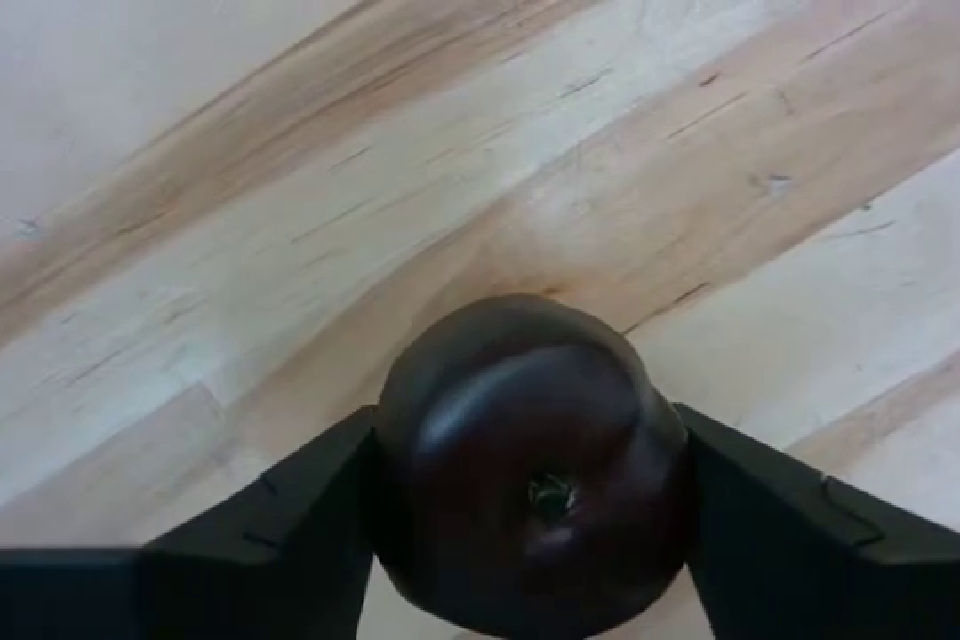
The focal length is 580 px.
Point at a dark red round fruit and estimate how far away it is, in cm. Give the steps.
Position in the image: (530, 521)
Edge pixels: (377, 466), (690, 466)
Apparent size = 690 − 377 = 313 px
Physical size ≈ 4.7 cm
Distance = focal length × physical size ÷ apparent size = 580 × 4.7 ÷ 313 = 8.7 cm
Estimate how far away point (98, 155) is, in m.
0.110
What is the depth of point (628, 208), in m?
0.119
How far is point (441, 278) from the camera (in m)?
0.120
